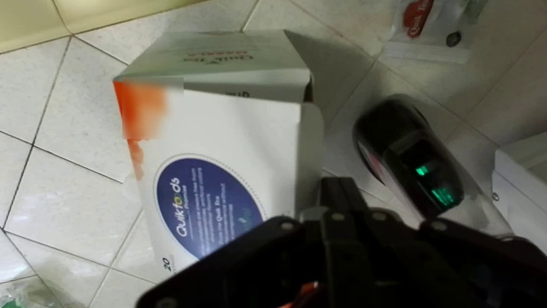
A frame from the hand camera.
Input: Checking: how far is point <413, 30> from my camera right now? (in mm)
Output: 294
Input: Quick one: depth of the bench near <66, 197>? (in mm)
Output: 343
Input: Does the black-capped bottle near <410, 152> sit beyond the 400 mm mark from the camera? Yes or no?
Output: No.
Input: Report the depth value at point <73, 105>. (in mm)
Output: 302
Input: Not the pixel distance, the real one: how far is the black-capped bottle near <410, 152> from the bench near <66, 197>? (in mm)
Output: 312
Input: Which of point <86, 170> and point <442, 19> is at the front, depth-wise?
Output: point <442, 19>
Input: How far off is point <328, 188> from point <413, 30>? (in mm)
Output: 201
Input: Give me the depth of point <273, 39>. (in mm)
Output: 248
